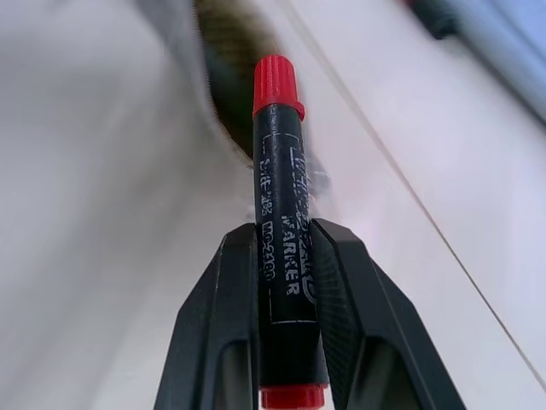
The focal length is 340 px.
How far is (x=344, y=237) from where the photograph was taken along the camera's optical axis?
80mm

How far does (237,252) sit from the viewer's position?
0.245 feet

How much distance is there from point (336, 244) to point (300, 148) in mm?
46

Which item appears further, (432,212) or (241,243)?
(432,212)

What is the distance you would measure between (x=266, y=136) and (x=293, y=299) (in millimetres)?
53

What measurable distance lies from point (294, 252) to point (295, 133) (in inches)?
1.69

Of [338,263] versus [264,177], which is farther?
[264,177]

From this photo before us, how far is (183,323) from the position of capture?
0.205ft

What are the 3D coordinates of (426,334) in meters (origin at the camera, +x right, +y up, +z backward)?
(0.028, -0.024, -0.060)

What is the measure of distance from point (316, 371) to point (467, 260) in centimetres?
25.6

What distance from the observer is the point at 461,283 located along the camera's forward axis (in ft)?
0.883

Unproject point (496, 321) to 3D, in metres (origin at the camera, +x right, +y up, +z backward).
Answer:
(0.179, -0.092, -0.261)

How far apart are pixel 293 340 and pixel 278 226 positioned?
0.029 metres

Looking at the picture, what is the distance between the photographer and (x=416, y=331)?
6.0cm

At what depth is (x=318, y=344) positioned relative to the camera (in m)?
0.080

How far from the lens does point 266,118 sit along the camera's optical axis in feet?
0.369

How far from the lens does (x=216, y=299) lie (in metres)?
0.063

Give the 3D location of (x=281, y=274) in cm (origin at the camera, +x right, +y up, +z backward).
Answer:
(0.3, -1.8, -8.5)

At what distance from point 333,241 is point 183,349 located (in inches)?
1.51

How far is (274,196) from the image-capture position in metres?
0.098

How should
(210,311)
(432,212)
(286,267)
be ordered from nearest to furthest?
(210,311), (286,267), (432,212)

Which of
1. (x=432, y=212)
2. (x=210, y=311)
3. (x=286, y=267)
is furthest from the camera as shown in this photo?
(x=432, y=212)

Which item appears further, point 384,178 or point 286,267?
point 384,178
